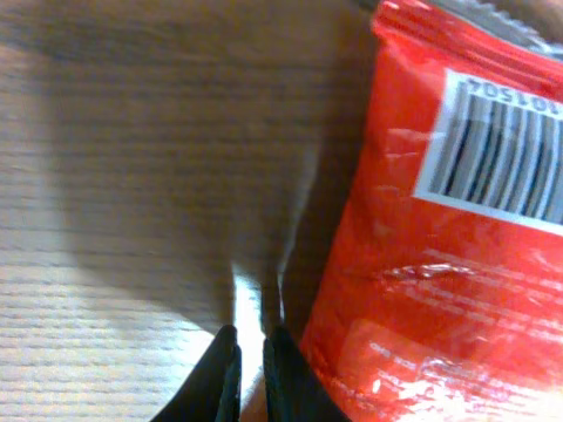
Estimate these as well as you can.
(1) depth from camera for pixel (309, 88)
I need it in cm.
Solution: 7.8 cm
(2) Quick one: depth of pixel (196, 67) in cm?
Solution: 7.4 cm
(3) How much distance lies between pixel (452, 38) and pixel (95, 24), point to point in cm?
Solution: 6.6 cm
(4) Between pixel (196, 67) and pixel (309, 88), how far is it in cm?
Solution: 2.3 cm
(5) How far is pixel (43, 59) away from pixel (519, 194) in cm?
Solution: 9.2 cm
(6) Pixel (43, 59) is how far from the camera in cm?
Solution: 7.0 cm
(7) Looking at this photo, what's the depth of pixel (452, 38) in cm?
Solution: 7.1 cm
